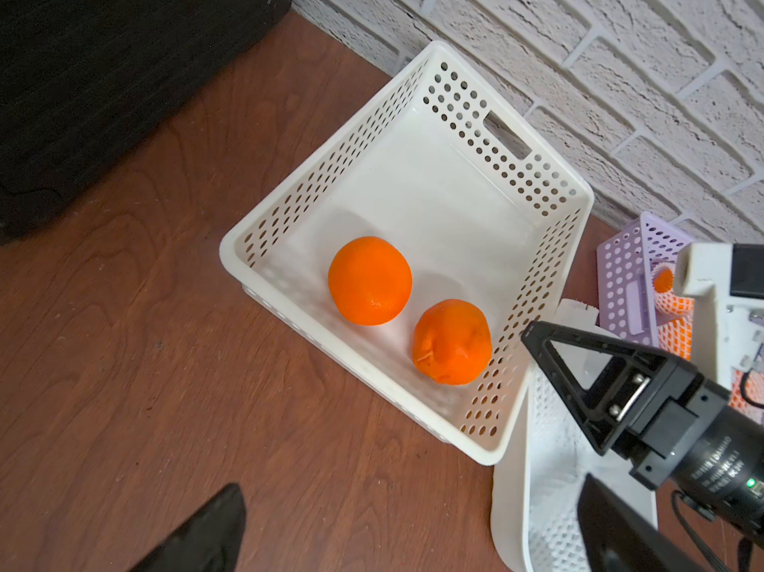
How far must the arm move sideways so the gripper is aligned with the orange seen at column 369, row 273?
=> Left 3.9 centimetres
I need to know whether the white basket seen at column 413, row 177 is less than 84 centimetres from the hand's fingertips. Yes or no?
=> Yes
Say the depth of the orange seen at column 369, row 273.
=> 29.7 centimetres
